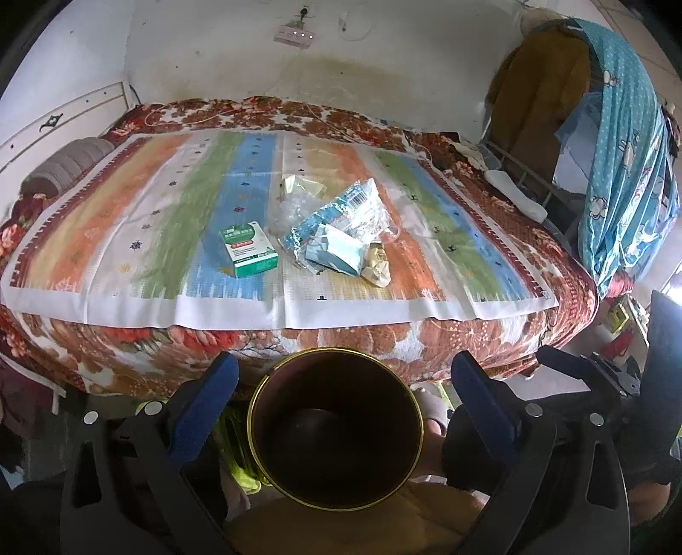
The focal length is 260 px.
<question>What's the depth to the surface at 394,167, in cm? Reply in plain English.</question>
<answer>In camera coordinates, the surface at 394,167 has a depth of 90.2 centimetres.</answer>
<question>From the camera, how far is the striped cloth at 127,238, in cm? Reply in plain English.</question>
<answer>The camera sees the striped cloth at 127,238 at a depth of 35.3 centimetres.</answer>
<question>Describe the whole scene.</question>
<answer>A bed with a floral cover and a colourful striped sheet stands against a stained, pale wall. A small box and some crumpled wrappers lie in the middle of it, and clothes and a blue patterned cloth hang on the right. In the foreground are a dark round container with a gold-coloured rim and the gripper's dark jaws.</answer>
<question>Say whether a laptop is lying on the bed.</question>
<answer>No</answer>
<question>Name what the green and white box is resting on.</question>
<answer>The striped sheet on the bed</answer>
